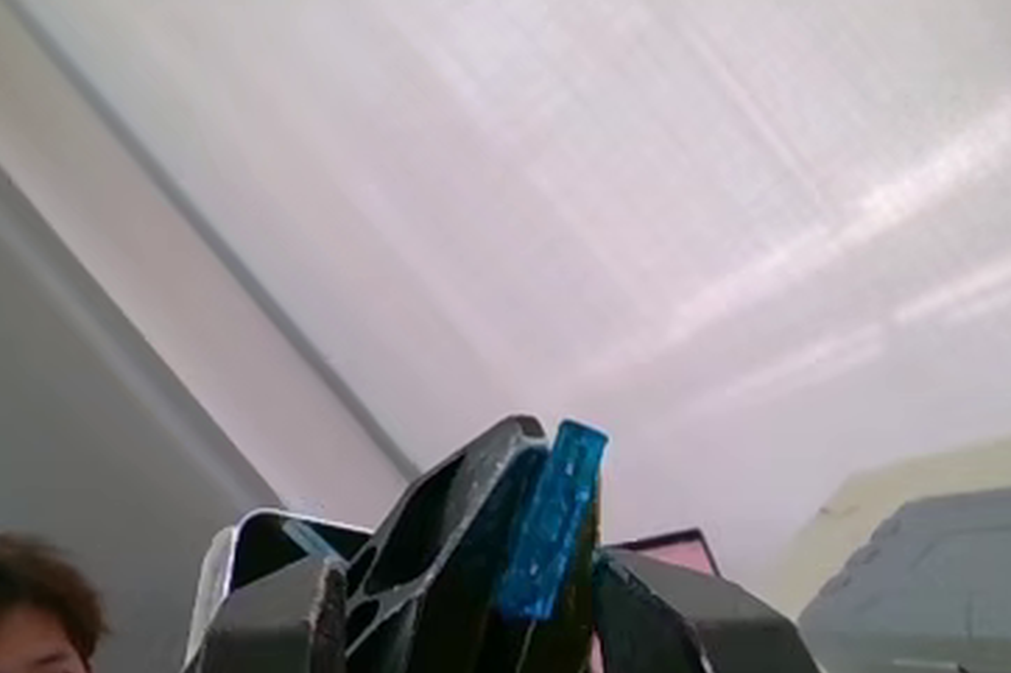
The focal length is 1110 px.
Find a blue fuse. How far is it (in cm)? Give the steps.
Position in the image: (551, 520)
Endpoints: (519, 618), (587, 425)
Span in pixels = √((587 - 519)² + (618 - 425)²) = 205 px
Real span ≈ 1.8 cm
Depth = focal length · real span / span in pixels = 1110 · 1.8 / 205 = 9.7 cm
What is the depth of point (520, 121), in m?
1.005
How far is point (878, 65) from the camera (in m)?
0.749
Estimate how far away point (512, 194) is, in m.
1.073
